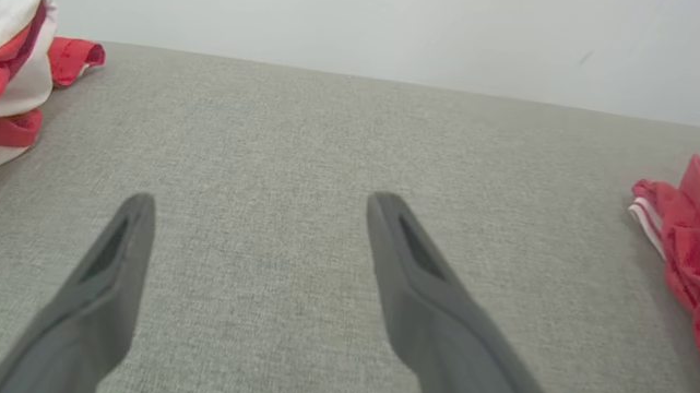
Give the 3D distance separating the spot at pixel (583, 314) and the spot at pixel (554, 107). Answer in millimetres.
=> Close to 243 mm.
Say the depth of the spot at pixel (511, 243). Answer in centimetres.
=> 27.3 cm or so.
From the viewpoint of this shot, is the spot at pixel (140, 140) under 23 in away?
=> Yes.
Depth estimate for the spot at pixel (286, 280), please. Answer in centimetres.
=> I'd say 22.8 cm.
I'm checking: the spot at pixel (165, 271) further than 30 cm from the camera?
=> No.
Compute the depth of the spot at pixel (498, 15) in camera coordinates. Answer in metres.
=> It's roughly 0.587 m from the lens.
